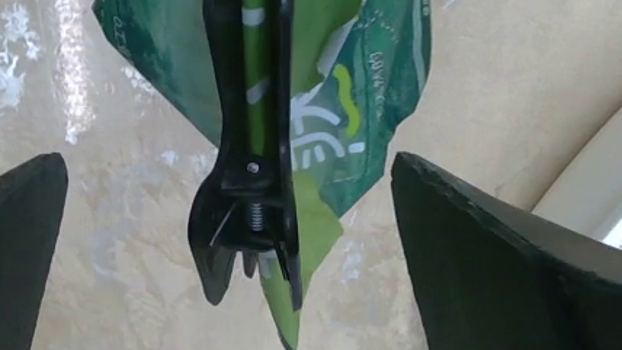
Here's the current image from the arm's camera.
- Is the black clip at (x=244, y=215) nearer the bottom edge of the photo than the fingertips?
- Yes.
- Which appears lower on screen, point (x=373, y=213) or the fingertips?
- In the photo, point (x=373, y=213) appears lower than the fingertips.
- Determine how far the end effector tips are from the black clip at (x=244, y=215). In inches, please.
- Close to 1.2in.
